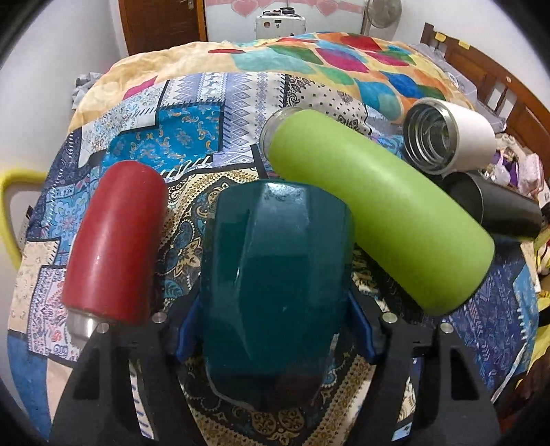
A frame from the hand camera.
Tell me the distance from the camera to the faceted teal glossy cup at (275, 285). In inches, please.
approx. 2.7 inches

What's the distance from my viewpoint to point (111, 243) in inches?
approx. 3.6 inches

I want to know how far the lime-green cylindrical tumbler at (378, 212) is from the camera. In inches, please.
approx. 4.1 inches

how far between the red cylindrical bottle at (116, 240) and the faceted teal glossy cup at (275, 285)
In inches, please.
approx. 3.6 inches

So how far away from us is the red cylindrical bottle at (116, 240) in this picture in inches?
approx. 3.7 inches

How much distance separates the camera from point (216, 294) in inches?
approx. 2.8 inches

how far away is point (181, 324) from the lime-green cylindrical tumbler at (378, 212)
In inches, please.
approx. 4.2 inches

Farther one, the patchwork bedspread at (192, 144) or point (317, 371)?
the patchwork bedspread at (192, 144)

